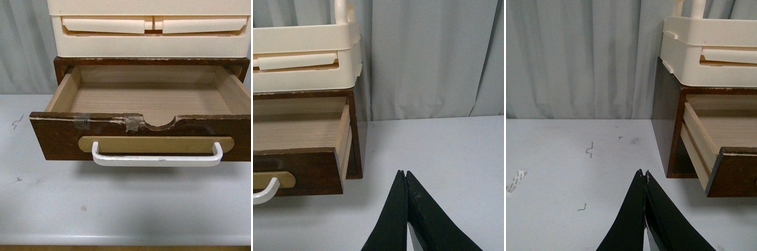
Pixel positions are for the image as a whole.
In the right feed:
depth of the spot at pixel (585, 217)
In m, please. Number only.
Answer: 0.374
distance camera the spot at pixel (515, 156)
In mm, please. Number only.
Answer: 518
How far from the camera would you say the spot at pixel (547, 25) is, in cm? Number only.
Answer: 51.6
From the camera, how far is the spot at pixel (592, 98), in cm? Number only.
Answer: 64.5
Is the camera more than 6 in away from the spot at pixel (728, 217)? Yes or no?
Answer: yes
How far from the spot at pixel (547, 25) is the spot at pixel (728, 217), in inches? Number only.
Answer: 23.1
